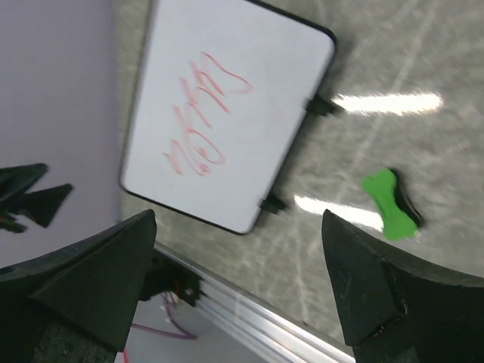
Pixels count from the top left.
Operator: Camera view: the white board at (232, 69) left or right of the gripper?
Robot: Left.
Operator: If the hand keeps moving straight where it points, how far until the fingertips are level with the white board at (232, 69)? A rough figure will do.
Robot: 24 centimetres.
